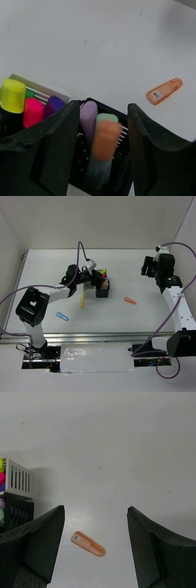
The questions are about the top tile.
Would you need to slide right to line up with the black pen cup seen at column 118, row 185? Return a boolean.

True

